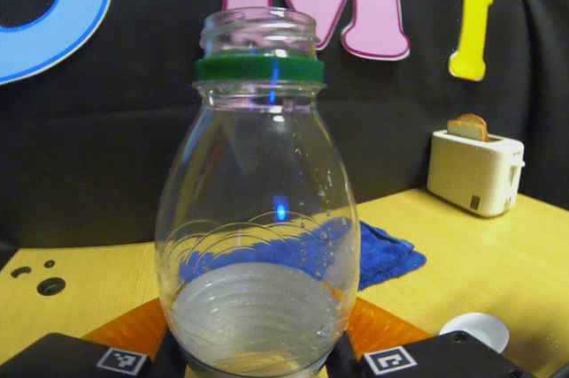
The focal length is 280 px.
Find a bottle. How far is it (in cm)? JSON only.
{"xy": [257, 216], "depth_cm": 6.9}
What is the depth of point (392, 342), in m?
0.07
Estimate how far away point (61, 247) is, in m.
0.36
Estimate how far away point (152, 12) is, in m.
0.28
